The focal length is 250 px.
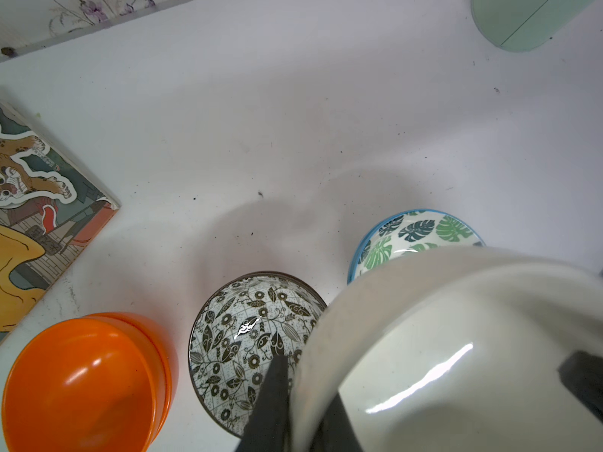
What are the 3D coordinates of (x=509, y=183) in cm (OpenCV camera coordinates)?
(23.2, -4.4, 28.3)

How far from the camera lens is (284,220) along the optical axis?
0.891 ft

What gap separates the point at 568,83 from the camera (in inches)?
11.61

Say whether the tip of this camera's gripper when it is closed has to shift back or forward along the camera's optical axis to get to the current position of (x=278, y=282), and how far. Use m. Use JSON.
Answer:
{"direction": "forward", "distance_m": 0.105}

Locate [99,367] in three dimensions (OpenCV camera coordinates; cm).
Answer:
(-17.7, 11.6, 22.4)

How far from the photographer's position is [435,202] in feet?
0.913

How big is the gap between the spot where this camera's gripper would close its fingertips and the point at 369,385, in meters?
0.053

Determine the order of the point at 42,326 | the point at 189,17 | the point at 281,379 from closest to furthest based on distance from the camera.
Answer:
the point at 281,379 < the point at 42,326 < the point at 189,17

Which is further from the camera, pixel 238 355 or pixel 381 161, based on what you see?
pixel 381 161

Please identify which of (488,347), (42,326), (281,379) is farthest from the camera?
(42,326)

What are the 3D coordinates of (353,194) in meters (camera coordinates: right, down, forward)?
(0.057, -0.033, 0.276)

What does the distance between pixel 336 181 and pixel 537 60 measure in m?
0.277

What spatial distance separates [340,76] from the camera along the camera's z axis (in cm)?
28.8

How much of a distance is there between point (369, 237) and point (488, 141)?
0.204 meters

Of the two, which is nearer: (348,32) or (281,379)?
(281,379)

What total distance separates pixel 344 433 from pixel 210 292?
0.749 ft

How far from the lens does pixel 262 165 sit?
0.276m

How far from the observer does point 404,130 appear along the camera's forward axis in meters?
0.284

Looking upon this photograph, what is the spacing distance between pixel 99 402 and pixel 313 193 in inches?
10.33

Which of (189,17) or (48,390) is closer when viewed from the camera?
(48,390)

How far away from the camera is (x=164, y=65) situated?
283mm

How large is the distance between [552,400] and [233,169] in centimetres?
27.2

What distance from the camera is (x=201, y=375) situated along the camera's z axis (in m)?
0.198

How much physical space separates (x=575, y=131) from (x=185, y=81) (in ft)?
1.466

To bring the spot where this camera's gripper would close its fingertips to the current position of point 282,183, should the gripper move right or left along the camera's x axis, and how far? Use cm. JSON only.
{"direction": "left", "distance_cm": 2.1}

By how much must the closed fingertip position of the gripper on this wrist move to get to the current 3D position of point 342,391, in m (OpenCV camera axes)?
(0.020, 0.027, 0.030)

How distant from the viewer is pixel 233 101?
281 mm
